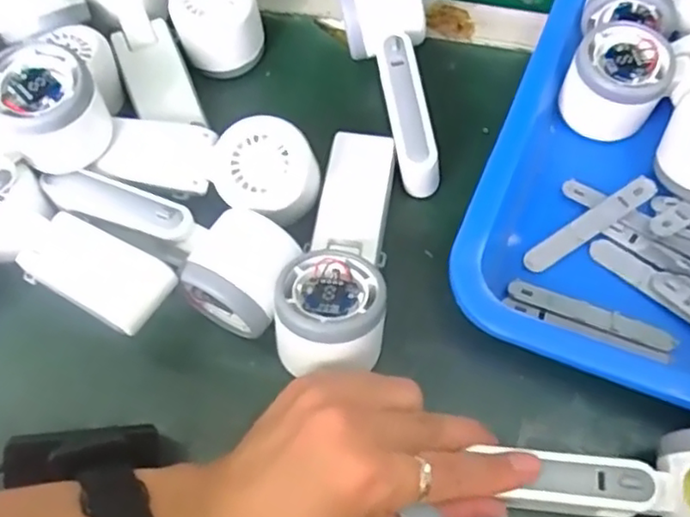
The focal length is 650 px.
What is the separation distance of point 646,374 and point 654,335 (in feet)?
0.091

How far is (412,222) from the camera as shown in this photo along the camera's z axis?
0.420m

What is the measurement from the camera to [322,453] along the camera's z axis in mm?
272

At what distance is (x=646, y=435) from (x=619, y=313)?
72 millimetres

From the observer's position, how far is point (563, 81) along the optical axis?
434mm

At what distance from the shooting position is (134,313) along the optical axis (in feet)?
1.118

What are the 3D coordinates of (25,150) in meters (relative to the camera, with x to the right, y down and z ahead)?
(-0.183, -0.062, 0.377)

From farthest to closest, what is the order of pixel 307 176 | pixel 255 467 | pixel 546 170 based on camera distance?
pixel 546 170 → pixel 307 176 → pixel 255 467

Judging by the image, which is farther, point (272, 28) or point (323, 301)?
point (272, 28)

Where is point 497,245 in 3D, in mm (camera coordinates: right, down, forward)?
(93, -8, 400)

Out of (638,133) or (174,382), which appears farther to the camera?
(638,133)

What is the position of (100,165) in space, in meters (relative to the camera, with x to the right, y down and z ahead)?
(-0.150, -0.057, 0.405)

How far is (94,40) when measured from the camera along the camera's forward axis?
1.397ft

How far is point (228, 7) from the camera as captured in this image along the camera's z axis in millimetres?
443

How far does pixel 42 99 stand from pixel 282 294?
0.566 ft

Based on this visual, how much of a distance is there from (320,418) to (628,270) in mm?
218

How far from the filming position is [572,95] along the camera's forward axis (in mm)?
434

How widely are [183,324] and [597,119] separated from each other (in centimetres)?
29.8

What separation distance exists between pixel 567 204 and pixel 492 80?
0.116 m

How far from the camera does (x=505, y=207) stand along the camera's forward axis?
0.416m

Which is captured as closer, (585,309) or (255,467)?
(255,467)

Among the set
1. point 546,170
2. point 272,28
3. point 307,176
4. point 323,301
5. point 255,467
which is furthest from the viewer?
point 272,28

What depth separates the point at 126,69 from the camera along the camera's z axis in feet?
1.473
